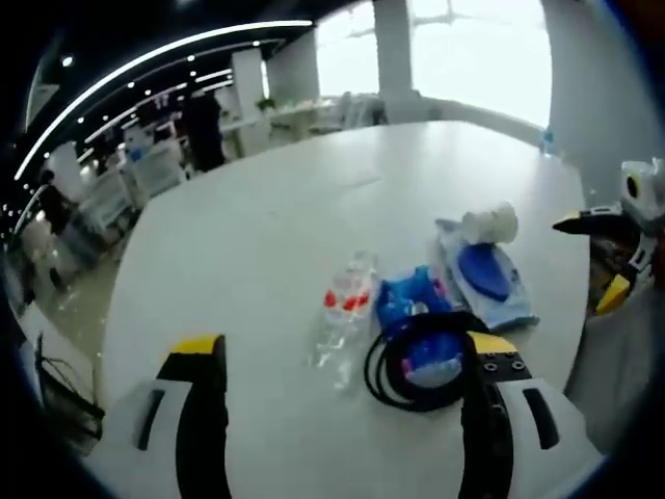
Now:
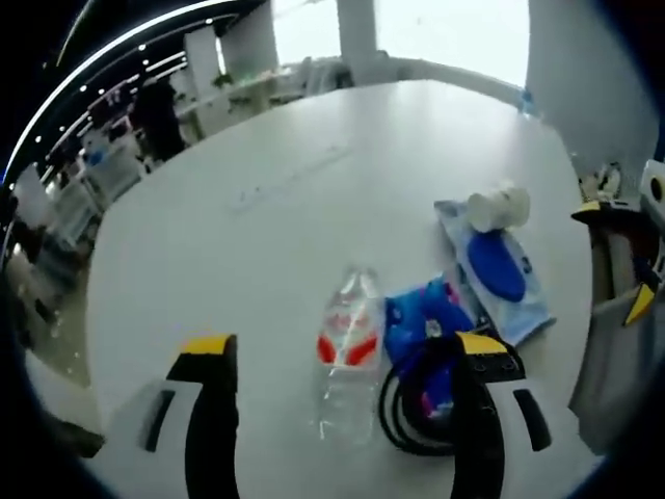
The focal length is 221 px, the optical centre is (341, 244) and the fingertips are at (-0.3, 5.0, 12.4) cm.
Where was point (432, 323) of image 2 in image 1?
[419, 304]
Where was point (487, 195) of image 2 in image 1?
[478, 214]
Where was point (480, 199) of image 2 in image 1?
[471, 216]
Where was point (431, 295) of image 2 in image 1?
[419, 282]
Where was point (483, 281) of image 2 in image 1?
[469, 280]
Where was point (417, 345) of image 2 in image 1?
[404, 319]
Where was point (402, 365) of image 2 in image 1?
[390, 333]
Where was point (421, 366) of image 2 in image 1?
[406, 337]
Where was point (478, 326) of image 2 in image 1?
[457, 309]
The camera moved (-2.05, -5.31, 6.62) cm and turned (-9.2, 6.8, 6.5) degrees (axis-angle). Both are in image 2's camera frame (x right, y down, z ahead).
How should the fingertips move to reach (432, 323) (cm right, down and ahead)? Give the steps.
Same point in image 1: (419, 304)
Lens distortion: too large to triangulate
Estimated depth ≈ 18.6 cm
Right of the camera ≈ 8.6 cm
Down from the camera ≈ 7.5 cm
Offset = (right, down, depth) - fingertips = (8.6, 7.5, 18.6) - (-0.3, 5.0, 12.4) = (8.9, 2.5, 6.2) cm
Would closing now pinch that exact spot? no
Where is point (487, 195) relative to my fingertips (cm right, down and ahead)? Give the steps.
Same point in image 1: (478, 214)
Lens distortion: too large to triangulate
Estimated depth ≈ 22.4 cm
Right of the camera ≈ 18.0 cm
Down from the camera ≈ -5.9 cm
Offset = (right, down, depth) - fingertips = (18.0, -5.9, 22.4) - (-0.3, 5.0, 12.4) = (18.3, -10.9, 10.0) cm
Would closing now pinch that exact spot? no
